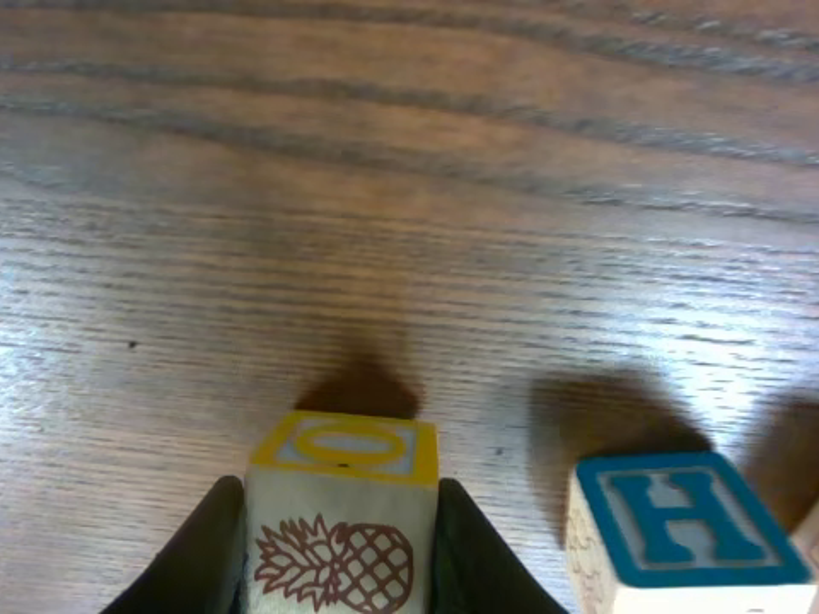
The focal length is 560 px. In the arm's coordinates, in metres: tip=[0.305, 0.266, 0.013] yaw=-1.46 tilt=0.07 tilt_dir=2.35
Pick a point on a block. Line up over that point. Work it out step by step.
Block: at (343, 474)
Where the gripper would land: (335, 508)
Gap right in the image: about 0.002 m
Gap up in the image: about 0.014 m
Image right, in the arm's axes = (cos(yaw), sin(yaw)) = (cos(-1.46), sin(-1.46)) = (0.111, -0.994)
Image up, in the arm's axes = (-sin(yaw), cos(yaw)) = (0.994, 0.111)
Move = gap right * image right + gap up * image up = 0.002 * (0.111, -0.994) + 0.014 * (0.994, 0.111) = (0.014, 0.000) m
New position = tip + move = (0.305, 0.266) + (0.014, 0.000) = (0.319, 0.266) m
Length of the move = sqrt(0.014^2 + 0.000^2) = 0.014 m
Lined up to begin with (within 0.02 m)? 0.014 < 0.02, so yes
